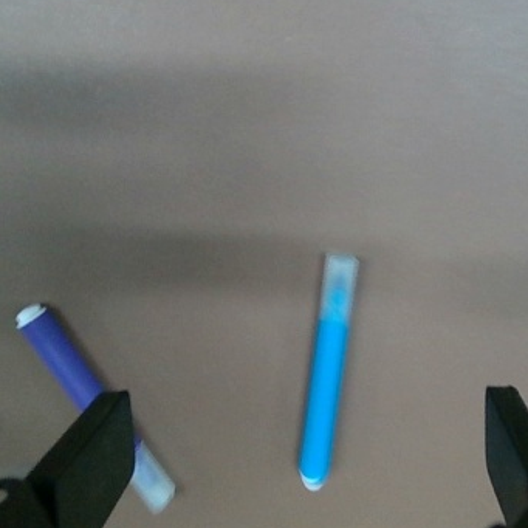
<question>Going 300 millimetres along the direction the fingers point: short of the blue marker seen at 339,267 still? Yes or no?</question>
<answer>No.</answer>
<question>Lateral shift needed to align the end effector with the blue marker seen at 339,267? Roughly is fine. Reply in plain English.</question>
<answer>8 millimetres to the right.</answer>
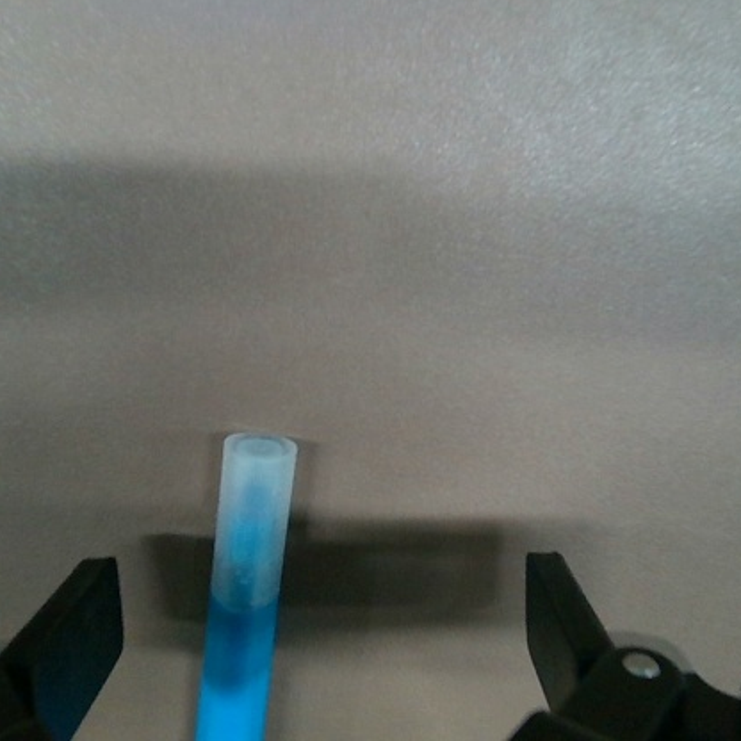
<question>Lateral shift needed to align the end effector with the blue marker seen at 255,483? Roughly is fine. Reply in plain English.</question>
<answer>13 millimetres to the left.</answer>
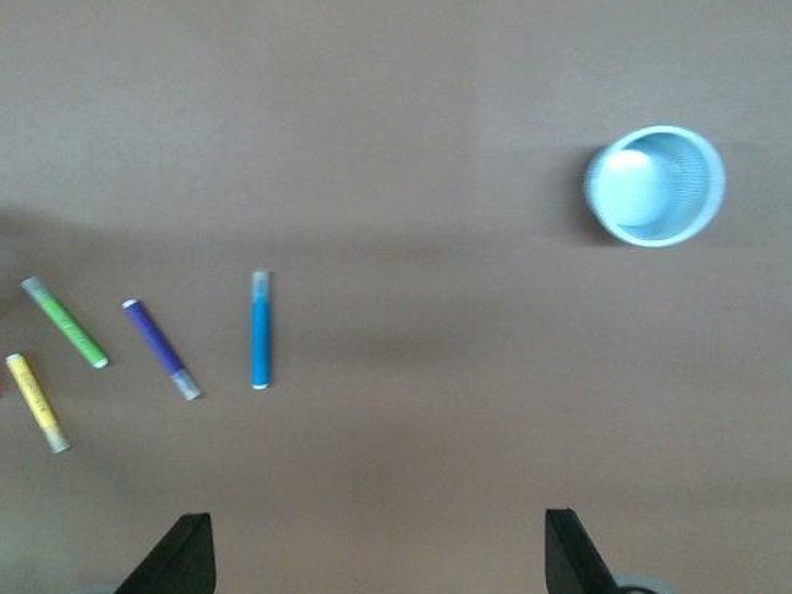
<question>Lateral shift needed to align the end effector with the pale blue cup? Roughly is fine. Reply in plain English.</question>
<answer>226 millimetres to the right.</answer>
